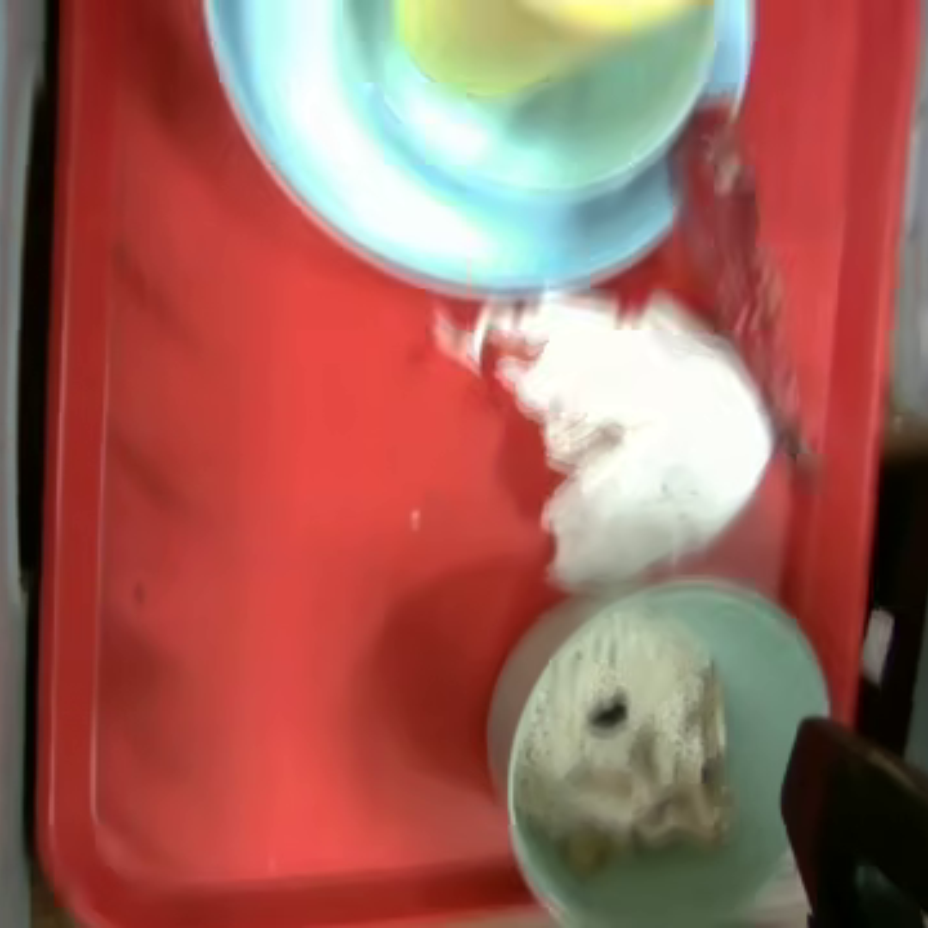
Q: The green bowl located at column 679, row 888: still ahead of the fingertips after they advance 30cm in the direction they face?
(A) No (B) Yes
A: A
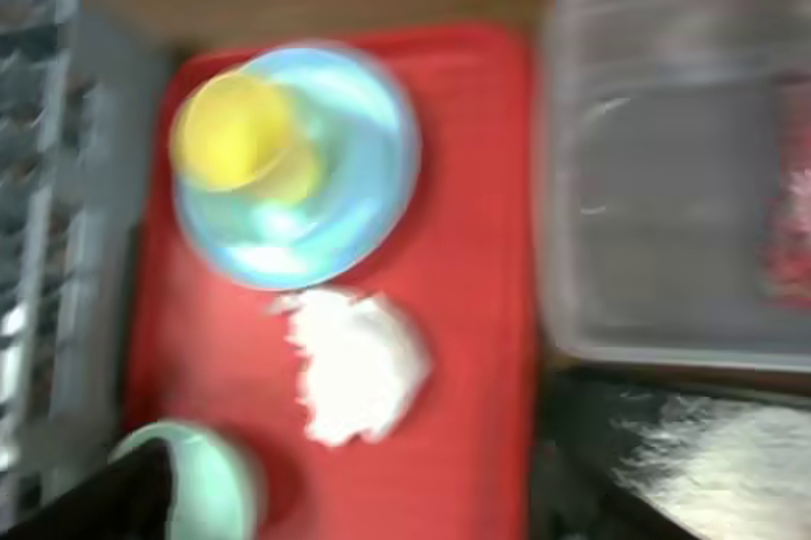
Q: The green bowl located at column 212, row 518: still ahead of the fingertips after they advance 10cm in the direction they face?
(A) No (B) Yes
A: B
